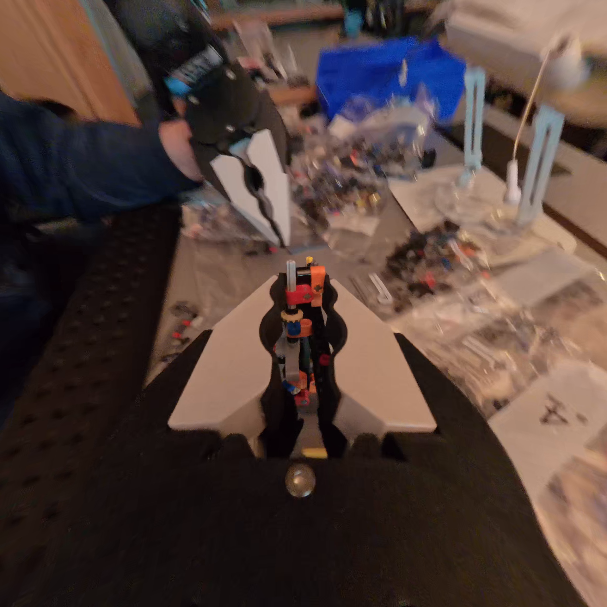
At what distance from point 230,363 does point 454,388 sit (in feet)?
0.218

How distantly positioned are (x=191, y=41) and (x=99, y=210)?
12.07 inches

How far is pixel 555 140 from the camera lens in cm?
22.6

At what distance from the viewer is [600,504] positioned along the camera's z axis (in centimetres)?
14.8

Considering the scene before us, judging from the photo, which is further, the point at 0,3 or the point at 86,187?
the point at 0,3

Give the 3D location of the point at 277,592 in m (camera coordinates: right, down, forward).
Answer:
(-0.004, 0.042, 0.037)

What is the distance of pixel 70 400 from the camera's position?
0.207m

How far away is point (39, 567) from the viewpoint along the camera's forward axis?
14.6cm

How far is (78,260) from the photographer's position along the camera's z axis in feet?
1.488

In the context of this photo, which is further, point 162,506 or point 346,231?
point 346,231

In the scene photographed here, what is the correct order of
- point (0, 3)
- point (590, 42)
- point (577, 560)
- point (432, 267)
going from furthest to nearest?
point (0, 3) → point (432, 267) → point (590, 42) → point (577, 560)

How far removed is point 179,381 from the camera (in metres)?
0.074

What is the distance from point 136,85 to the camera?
11.842 feet

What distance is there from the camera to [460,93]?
529mm

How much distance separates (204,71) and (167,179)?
183mm

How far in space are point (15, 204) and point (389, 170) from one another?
0.554m

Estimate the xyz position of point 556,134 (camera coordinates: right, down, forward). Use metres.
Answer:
(0.221, -0.148, 0.222)

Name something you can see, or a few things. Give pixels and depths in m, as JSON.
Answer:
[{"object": "partly built lego assembly", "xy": [300, 323], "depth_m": 0.143}, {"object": "black perforated board", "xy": [82, 328], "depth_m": 0.251}, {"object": "dark blue sleeve", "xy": [82, 164], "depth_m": 0.336}, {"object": "blue bag", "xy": [387, 75], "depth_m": 0.487}, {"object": "white stand", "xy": [538, 157], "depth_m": 0.237}]
